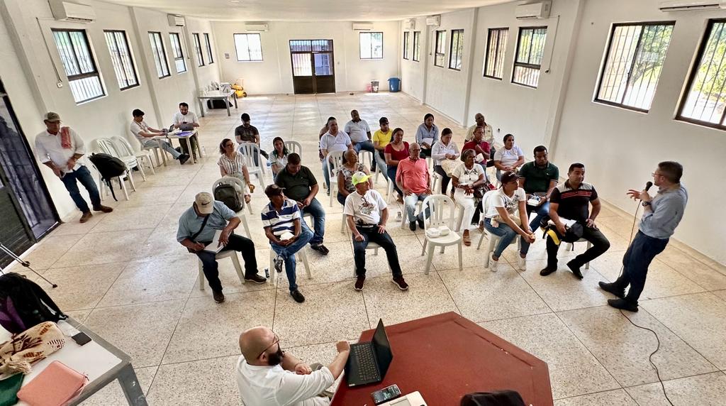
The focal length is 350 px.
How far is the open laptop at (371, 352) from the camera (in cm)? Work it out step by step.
Edges: (378, 320), (378, 383)
True size ≈ 34.2 cm
Size in the image = 383 - 320 = 63 px
Depth = focal length × true size / size in the image = 350 × 34.2 / 63 = 190.0 cm
